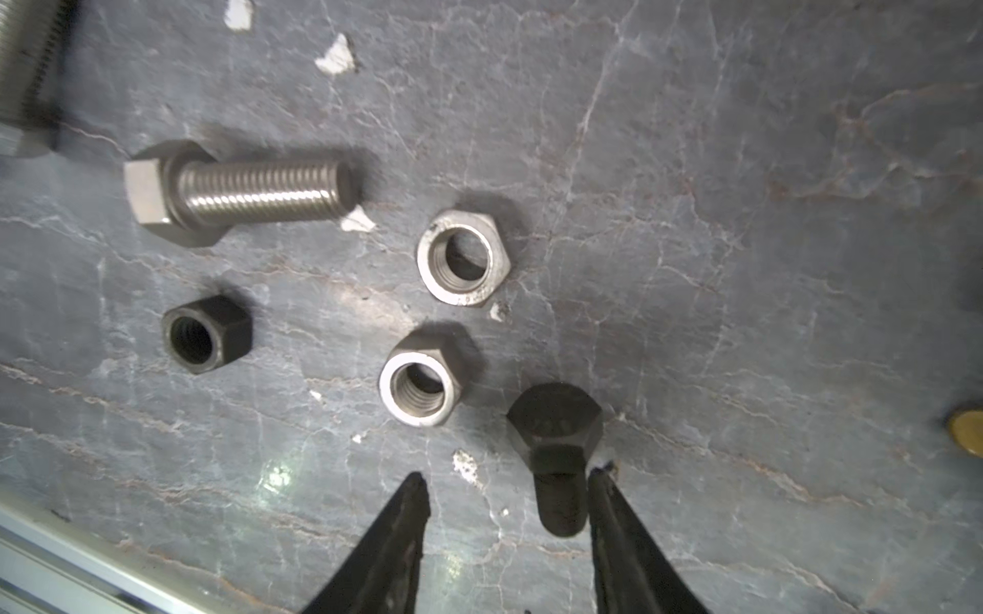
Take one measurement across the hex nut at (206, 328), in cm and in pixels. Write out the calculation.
Real span ≈ 2.0 cm
Opposite edges: (199, 300), (217, 367)
Span in the image = √((217 − 199)² + (367 − 300)²) = 69 px
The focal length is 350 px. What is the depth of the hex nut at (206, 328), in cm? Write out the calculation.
Distance = focal length × real span / span in the image = 350 × 2.0 / 69 = 10.1 cm
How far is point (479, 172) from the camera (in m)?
0.10
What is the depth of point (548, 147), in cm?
9.5
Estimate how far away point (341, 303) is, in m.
0.11
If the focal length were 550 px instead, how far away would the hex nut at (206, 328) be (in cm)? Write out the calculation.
Distance = focal length × real span / span in the image = 550 × 2.0 / 69 = 15.9 cm
